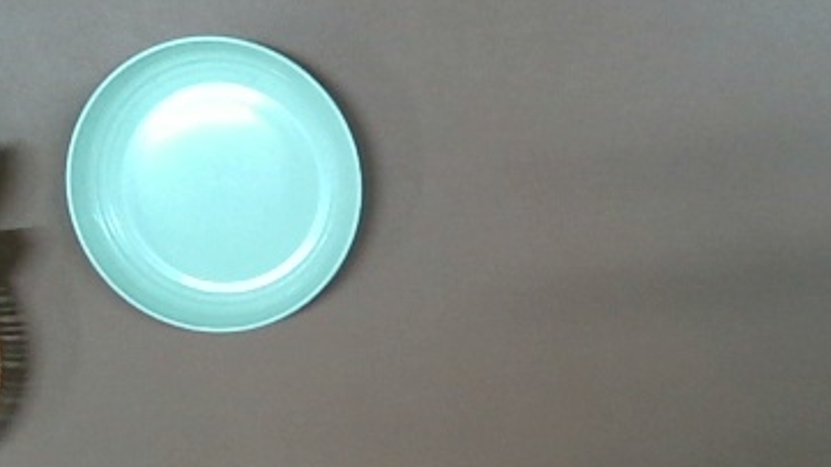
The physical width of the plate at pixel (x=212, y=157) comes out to 197 millimeters.
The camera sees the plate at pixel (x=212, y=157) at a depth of 612 millimeters.
